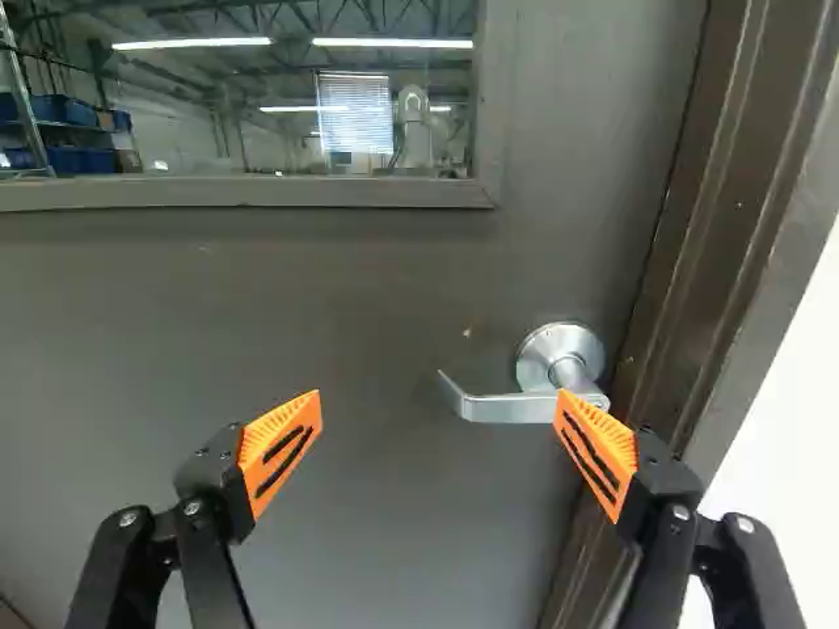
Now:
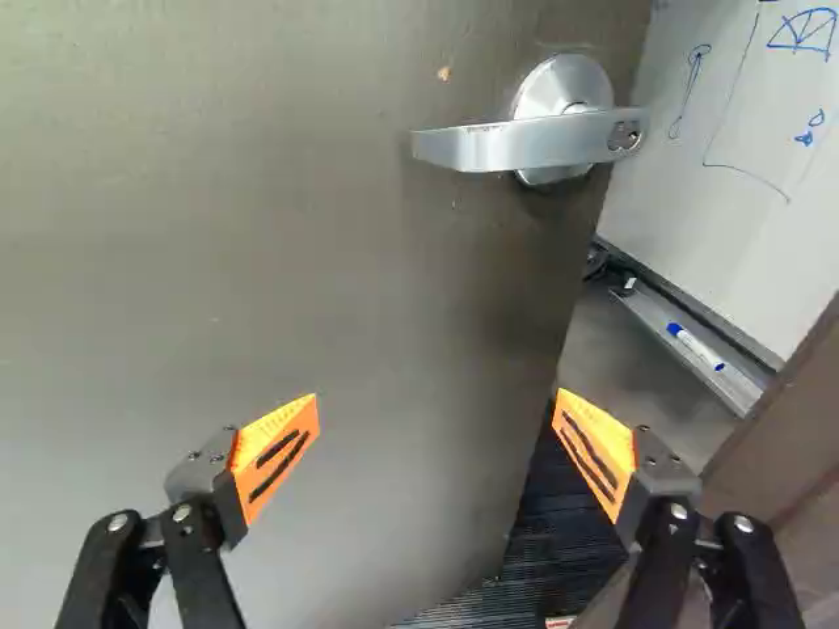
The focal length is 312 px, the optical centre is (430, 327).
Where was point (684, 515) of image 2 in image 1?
on the gripper
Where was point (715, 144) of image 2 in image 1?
hidden
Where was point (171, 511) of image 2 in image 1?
on the gripper
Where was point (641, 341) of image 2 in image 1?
hidden
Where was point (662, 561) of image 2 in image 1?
on the gripper
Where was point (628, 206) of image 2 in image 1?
hidden
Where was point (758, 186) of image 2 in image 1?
hidden
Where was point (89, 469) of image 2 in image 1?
hidden
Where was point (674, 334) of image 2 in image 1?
hidden
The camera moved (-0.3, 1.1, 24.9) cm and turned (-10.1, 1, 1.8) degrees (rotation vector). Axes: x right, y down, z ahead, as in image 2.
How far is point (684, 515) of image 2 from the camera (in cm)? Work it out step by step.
Same point in image 1: it moves with the camera, so can't triangulate
Depth ≈ 10.2 cm
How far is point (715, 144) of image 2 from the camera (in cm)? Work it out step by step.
Same point in image 1: hidden, so can't triangulate
Depth ≈ 51.6 cm
